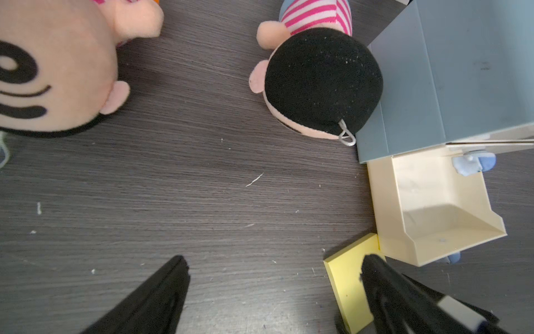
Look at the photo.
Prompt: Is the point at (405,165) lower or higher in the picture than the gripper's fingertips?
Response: Higher

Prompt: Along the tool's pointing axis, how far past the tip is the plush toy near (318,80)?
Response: Approximately 3.9 inches

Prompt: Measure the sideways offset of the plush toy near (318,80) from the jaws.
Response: 1.5 inches right

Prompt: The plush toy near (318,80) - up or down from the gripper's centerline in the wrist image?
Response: Up

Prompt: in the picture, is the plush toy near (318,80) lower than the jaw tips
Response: No

